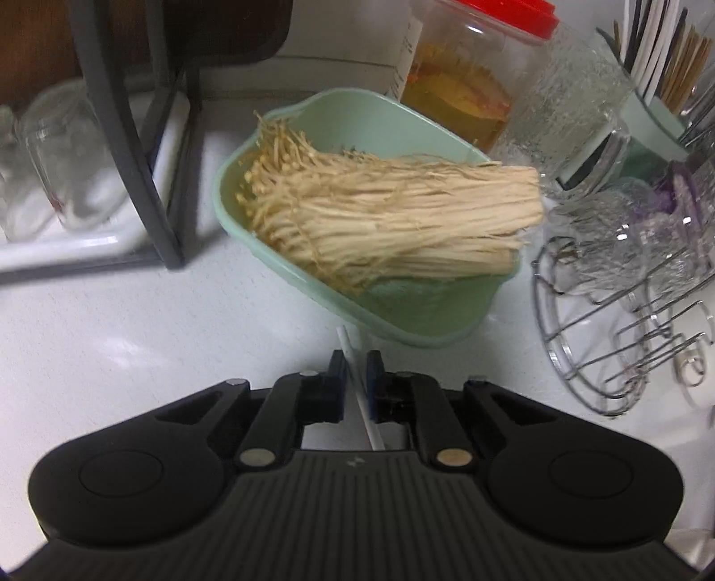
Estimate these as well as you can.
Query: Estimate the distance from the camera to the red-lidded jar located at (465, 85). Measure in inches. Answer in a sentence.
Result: The camera is separated from the red-lidded jar located at (465, 85) by 6.8 in.
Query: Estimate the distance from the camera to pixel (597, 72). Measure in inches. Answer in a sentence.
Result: The camera is separated from pixel (597, 72) by 6.0 in.
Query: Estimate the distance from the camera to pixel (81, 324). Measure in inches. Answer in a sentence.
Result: The camera is separated from pixel (81, 324) by 5.8 in.
